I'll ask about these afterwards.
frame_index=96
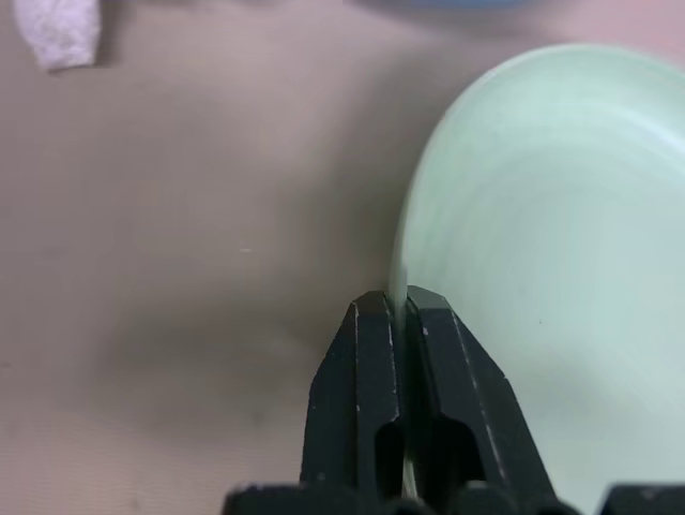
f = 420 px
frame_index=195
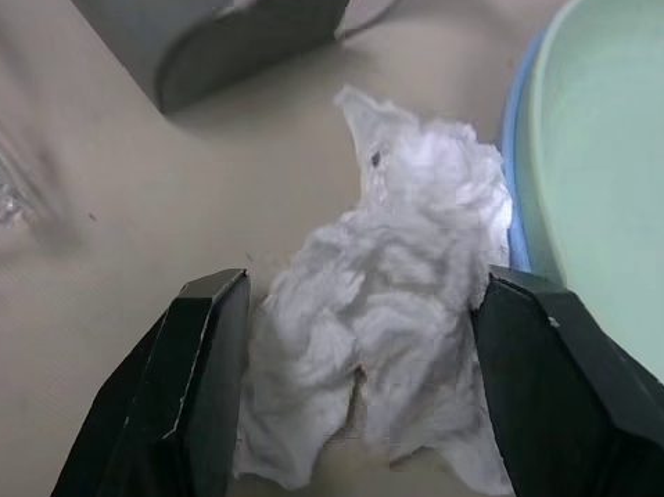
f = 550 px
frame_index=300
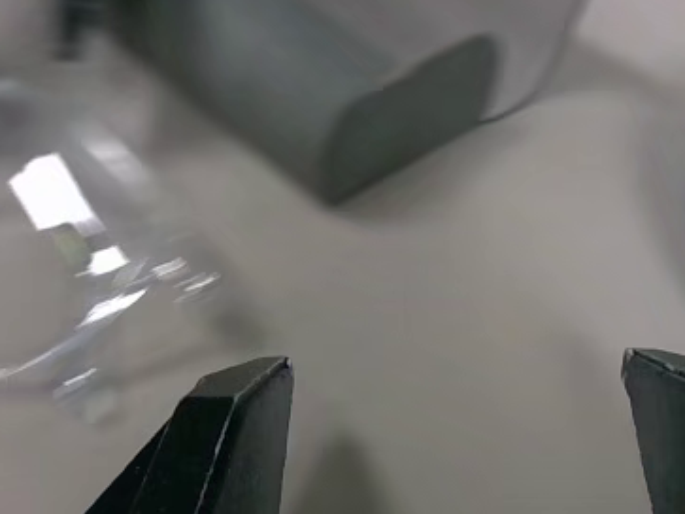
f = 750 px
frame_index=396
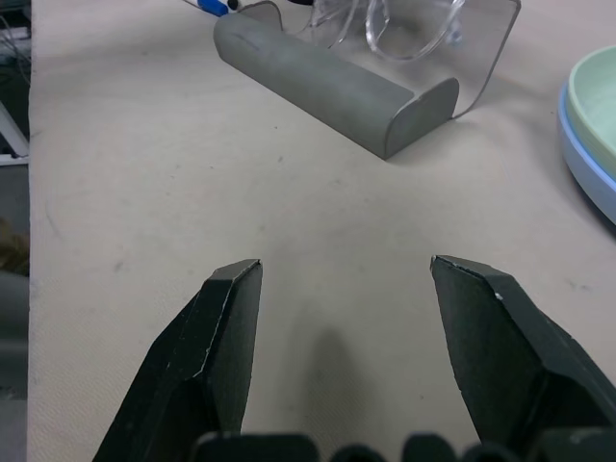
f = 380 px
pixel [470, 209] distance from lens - 16 centimetres
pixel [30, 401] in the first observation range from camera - 9 centimetres
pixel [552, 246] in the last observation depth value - 15 centimetres
